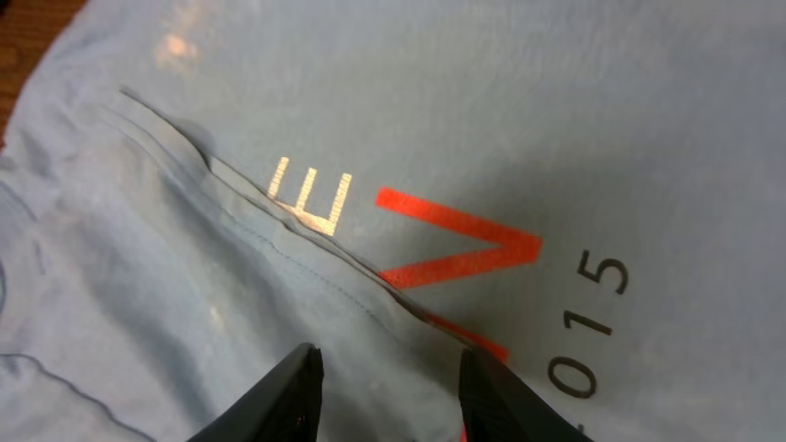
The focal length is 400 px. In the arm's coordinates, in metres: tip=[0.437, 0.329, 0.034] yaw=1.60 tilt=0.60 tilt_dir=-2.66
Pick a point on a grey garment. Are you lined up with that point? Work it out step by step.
Grey garment: pixel (571, 117)
Spot straight below the gripper: (422, 337)
Error right in the picture ~ 0.048 m
Error up in the picture ~ 0.070 m
Picture right, in the arm's axes = (cos(yaw), sin(yaw)) = (cos(1.60), sin(1.60)) = (-0.029, 1.000)
Picture up, in the arm's axes = (-sin(yaw), cos(yaw)) = (-1.000, -0.029)
Move = error right * picture right + error up * picture up = 0.048 * (-0.029, 1.000) + 0.070 * (-1.000, -0.029) = (-0.071, 0.046) m
New position = tip + move = (0.437, 0.329) + (-0.071, 0.046) = (0.366, 0.375) m
Length of the move = sqrt((-0.071)**2 + 0.046**2) = 0.085 m
Lined up (within 0.02 m)? 0.085 >= 0.02, so no
